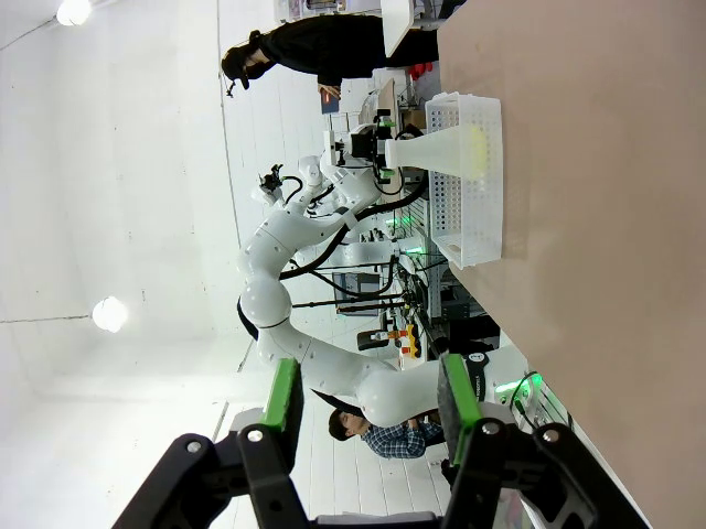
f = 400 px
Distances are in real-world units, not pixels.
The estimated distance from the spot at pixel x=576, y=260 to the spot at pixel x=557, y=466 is 0.40m.
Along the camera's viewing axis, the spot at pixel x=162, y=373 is 4.14m out.
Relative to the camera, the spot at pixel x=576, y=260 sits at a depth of 0.42m.
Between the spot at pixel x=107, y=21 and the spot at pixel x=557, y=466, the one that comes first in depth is the spot at pixel x=557, y=466.
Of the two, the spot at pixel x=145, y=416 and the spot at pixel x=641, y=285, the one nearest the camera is the spot at pixel x=641, y=285.
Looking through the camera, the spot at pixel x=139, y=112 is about 3.56m away.
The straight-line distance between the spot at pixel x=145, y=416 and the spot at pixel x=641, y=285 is 4.34m.
